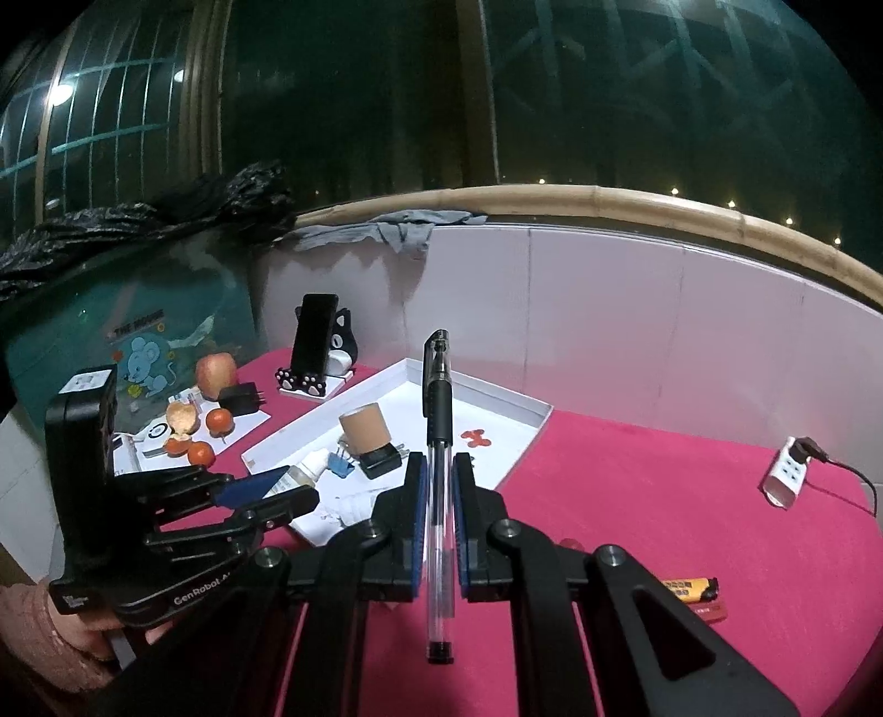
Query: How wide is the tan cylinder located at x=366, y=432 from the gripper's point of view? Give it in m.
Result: 0.050 m, roughly.
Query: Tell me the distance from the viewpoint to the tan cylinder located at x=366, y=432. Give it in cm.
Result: It's 37.9 cm away.
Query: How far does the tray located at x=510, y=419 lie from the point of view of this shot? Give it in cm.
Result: Maybe 45.6 cm.
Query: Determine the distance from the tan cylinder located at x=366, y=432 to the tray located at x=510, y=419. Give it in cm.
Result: It's about 19.7 cm.
